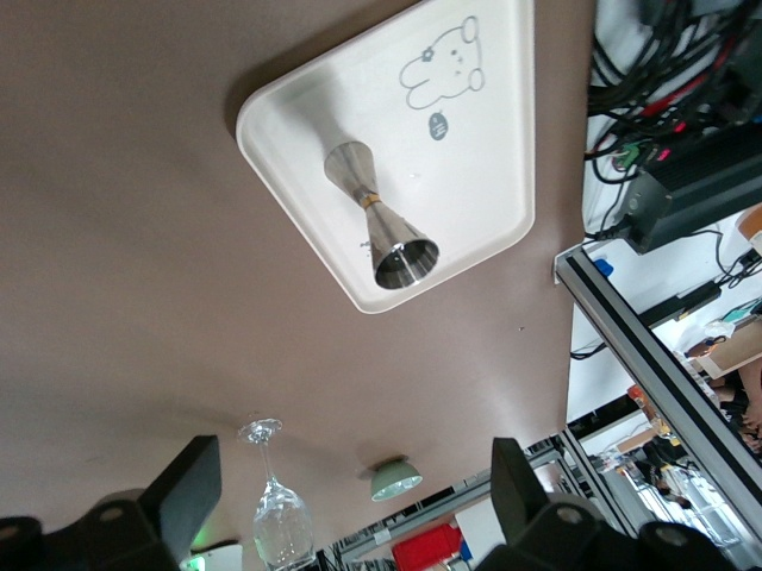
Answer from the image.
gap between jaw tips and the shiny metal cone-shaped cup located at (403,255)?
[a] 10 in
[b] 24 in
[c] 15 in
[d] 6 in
d
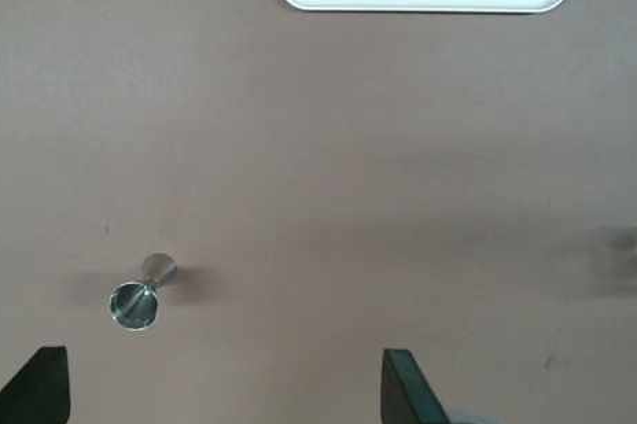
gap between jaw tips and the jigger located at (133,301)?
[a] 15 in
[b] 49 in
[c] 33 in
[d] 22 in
a
